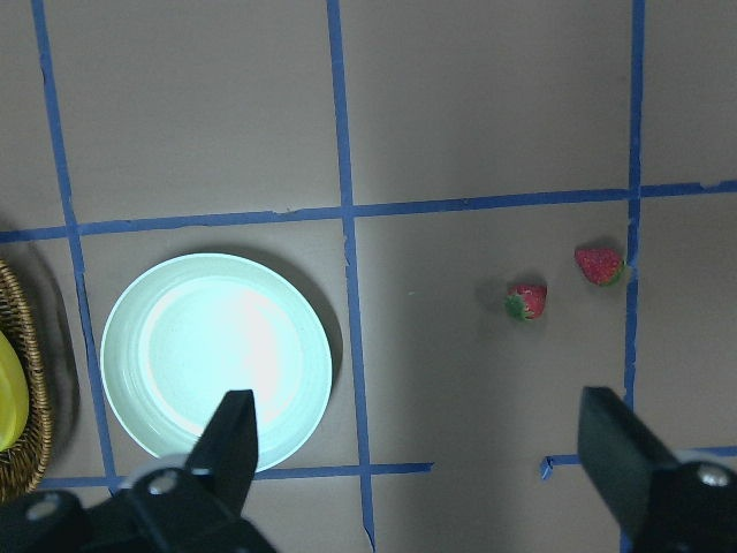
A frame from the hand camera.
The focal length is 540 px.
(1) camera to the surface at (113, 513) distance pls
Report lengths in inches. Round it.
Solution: The camera is 4 inches from the surface at (113, 513).
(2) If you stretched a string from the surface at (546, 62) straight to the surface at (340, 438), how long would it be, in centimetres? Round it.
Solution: Looks like 36 centimetres.
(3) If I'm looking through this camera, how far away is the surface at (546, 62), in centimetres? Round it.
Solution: I'd estimate 43 centimetres.
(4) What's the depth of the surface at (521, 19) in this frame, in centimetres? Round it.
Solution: Estimated at 42 centimetres.
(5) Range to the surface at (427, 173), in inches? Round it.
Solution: About 18 inches from the camera.
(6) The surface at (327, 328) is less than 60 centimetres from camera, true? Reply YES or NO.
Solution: YES
